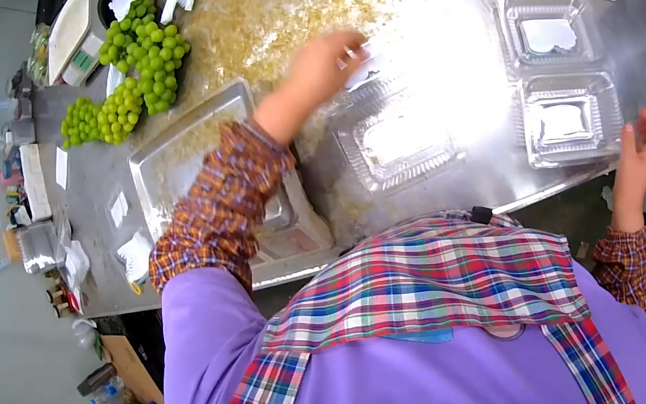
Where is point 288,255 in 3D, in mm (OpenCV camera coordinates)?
(-64, 99, 592)

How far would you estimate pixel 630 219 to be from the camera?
26.9cm

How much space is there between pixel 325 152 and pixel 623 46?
1.902 ft

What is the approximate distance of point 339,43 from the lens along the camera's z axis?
34.7 cm

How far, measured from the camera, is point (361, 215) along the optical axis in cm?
55.5

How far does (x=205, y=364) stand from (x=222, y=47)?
0.583 meters

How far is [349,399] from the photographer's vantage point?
0.174 metres

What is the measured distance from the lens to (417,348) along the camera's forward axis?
0.195 meters

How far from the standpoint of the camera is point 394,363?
0.620 feet

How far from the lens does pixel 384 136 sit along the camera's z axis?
517 millimetres

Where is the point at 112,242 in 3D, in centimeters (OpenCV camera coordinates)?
(-64.4, 12.8, 83.1)

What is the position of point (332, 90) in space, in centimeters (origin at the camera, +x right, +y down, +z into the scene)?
(0.9, -12.9, 36.2)

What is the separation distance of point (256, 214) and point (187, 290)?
131 mm

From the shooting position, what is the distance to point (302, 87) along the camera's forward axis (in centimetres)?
34.4

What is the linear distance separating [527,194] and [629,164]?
195mm

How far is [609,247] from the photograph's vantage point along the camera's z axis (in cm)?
29.9
